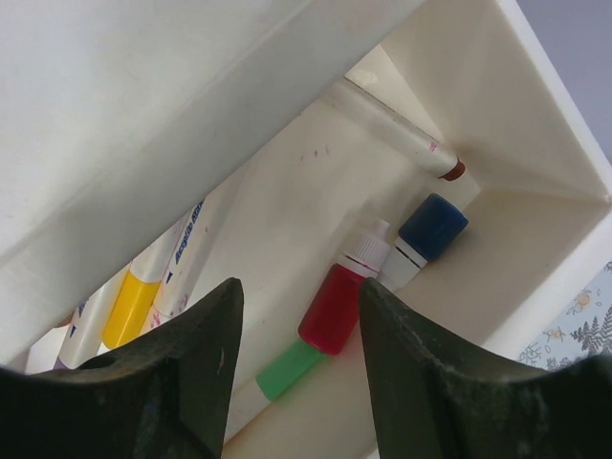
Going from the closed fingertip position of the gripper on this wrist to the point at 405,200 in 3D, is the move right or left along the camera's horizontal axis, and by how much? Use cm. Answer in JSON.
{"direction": "right", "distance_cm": 4.7}

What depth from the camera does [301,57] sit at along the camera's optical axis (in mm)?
83

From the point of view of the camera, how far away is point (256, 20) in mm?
87

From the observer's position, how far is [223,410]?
0.371 ft

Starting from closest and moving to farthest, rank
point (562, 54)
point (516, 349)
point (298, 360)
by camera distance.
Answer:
point (516, 349)
point (298, 360)
point (562, 54)

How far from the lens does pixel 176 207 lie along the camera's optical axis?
0.268 ft

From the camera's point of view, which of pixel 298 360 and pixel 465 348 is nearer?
pixel 465 348

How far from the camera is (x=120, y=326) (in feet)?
0.51

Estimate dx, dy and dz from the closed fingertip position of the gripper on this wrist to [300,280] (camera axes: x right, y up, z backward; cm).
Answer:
(0.0, -0.2, -3.2)

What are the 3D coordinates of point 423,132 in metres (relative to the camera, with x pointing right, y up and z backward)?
(0.050, 0.041, -0.176)

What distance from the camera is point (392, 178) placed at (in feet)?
0.60

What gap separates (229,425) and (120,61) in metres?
0.15

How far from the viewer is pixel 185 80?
0.09 m

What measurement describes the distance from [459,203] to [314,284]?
2.98 inches

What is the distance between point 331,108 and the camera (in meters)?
0.17

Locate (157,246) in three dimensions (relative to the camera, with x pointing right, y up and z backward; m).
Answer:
(-0.056, -0.006, -0.154)

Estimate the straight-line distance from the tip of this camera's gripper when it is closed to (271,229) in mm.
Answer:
35

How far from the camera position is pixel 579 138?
0.409 ft

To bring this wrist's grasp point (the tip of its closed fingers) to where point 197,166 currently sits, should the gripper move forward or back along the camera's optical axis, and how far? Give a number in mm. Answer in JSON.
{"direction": "back", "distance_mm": 68}

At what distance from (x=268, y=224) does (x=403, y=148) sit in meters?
0.07

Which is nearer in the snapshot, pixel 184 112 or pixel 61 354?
pixel 184 112

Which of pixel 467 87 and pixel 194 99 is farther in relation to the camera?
pixel 467 87

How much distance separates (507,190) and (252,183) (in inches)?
4.16

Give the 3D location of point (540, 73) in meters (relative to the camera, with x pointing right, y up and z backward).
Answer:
(0.067, 0.044, -0.117)

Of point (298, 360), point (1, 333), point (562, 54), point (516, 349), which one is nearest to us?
point (1, 333)

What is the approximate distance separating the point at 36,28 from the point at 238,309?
9.2 cm

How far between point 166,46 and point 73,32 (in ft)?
0.06
